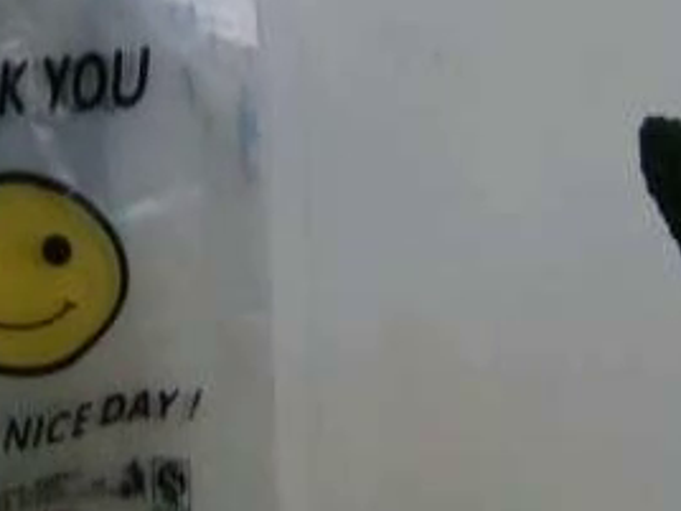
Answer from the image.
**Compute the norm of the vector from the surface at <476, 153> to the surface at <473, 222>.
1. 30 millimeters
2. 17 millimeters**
1.

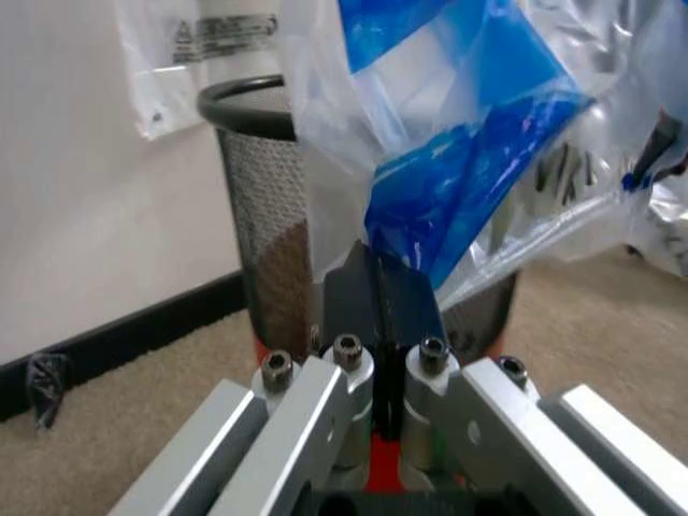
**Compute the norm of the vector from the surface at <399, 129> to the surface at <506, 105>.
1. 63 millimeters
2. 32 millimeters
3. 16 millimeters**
2.

